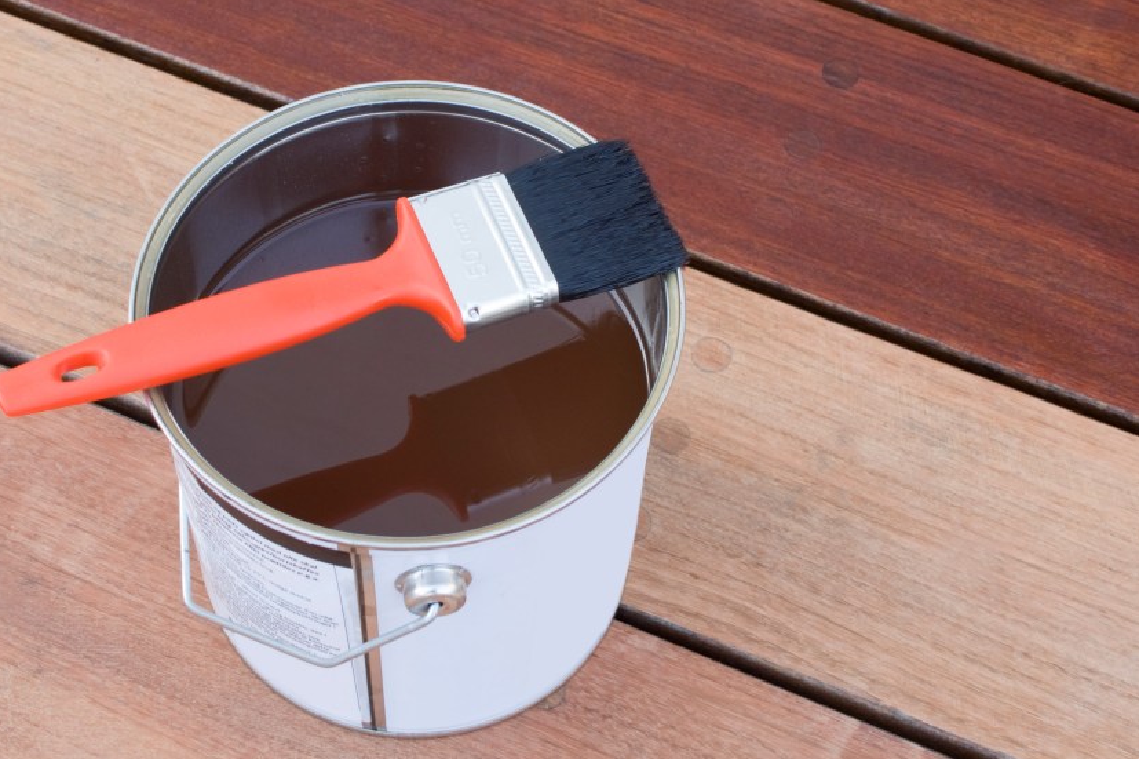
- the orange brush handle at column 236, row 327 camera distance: 811 millimeters
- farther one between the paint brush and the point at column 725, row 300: the point at column 725, row 300
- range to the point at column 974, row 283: 1023 millimeters
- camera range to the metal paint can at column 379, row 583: 805 millimeters
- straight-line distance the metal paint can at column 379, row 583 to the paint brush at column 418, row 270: 94 millimeters
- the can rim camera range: 877 millimeters
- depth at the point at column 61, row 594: 942 millimeters
